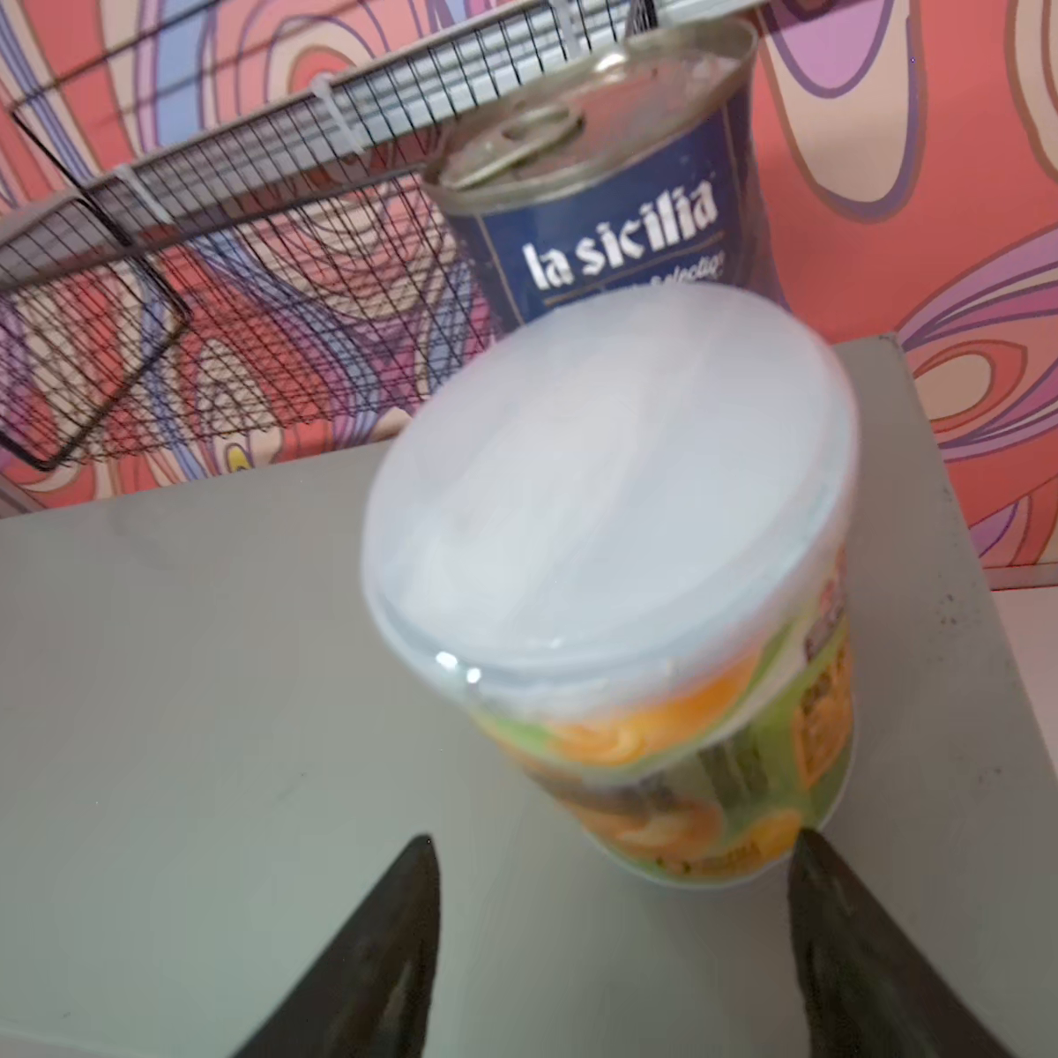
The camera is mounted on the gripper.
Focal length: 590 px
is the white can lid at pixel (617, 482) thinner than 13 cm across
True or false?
True

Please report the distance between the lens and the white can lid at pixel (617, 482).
The depth is 7.7 cm.

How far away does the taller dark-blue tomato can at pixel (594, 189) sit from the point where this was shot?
I'd say 10.5 cm.

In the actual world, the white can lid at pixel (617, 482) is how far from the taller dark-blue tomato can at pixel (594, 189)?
My estimate is 5.8 cm.

